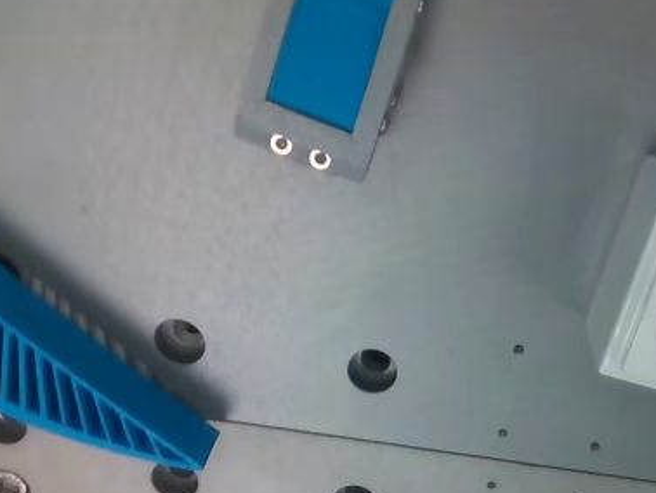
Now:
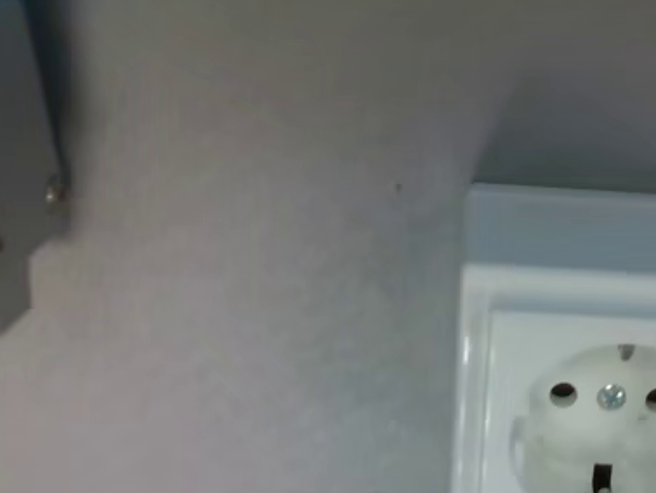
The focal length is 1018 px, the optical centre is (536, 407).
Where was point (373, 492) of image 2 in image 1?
[520, 342]
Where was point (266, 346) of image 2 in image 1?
[486, 229]
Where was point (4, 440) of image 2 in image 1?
[290, 254]
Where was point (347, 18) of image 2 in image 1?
[607, 38]
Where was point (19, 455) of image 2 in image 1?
[296, 267]
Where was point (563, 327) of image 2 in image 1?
out of view
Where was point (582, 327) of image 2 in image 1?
out of view
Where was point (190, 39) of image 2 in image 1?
[507, 27]
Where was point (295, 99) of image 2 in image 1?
[559, 78]
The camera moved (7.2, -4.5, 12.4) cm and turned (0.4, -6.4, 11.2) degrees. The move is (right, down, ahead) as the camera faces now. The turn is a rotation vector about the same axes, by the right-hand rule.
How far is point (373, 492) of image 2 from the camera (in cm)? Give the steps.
Same point in image 1: (520, 342)
Lens distortion: small
Without the rotation = (520, 342) rotated by (-0.4, 6.4, -11.2) degrees = (622, 342)
Disparity in x = 622 − 373 = 249 px
Pixels from centre = 622 − 536 = 86 px
Depth = (focal length × move right − pixels from centre × move ahead) / disparity = (1018 × 7.2 − 86 × 12.4) / 249 = (7329.6 − 1066.4) / 249 = 6263.2 / 249 = 25.2 cm
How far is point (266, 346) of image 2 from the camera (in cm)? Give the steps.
Same point in image 1: (486, 229)
Lens distortion: small
Without the rotation = (486, 229) rotated by (-0.4, 6.4, -11.2) degrees = (566, 238)
Disparity in x = 566 − 266 = 300 px
Pixels from centre = 566 − 536 = 30 px
Depth = (focal length × move right − pixels from centre × move ahead) / disparity = (1018 × 7.2 − 30 × 12.4) / 300 = (7329.6 − 372) / 300 = 6957.6 / 300 = 23.2 cm
